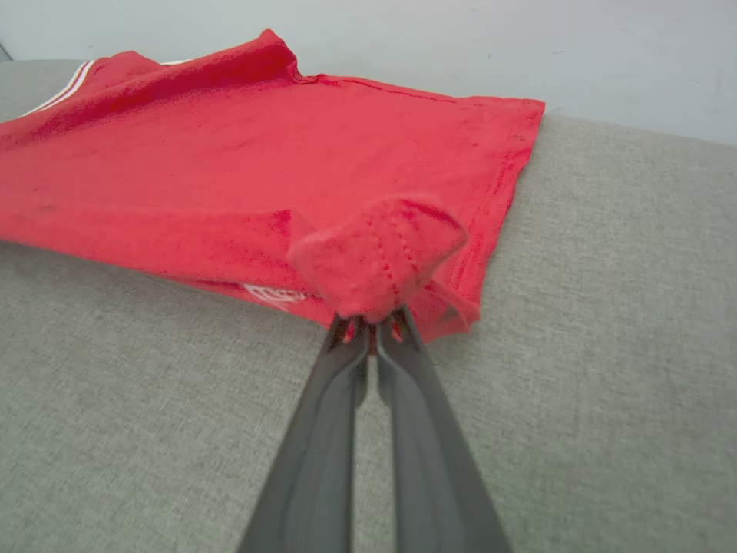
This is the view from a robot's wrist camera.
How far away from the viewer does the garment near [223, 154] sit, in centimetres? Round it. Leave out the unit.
26
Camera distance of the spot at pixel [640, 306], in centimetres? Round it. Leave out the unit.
18
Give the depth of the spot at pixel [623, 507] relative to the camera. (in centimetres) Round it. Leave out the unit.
13
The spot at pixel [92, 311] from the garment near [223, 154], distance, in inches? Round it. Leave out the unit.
5
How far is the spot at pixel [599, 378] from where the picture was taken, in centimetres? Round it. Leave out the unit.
16
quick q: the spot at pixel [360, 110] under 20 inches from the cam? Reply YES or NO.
YES
